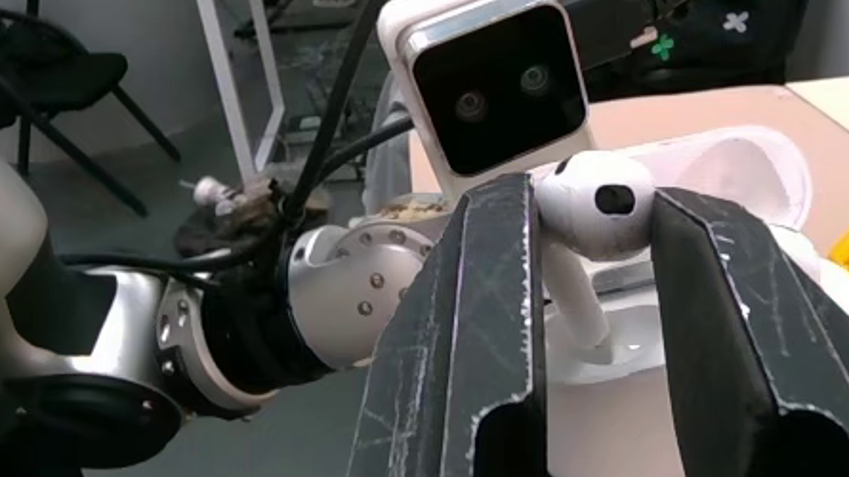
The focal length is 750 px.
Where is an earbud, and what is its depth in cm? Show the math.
Location: (598, 195)
Endpoints: (595, 151), (595, 260)
Apparent size = 260 - 151 = 109 px
Physical size ~ 1.5 cm
Distance from the camera = focal length * physical size / apparent size = 750 * 1.5 / 109 = 10.3 cm
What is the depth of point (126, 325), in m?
0.285
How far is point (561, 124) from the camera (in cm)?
19.4
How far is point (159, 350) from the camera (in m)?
0.290
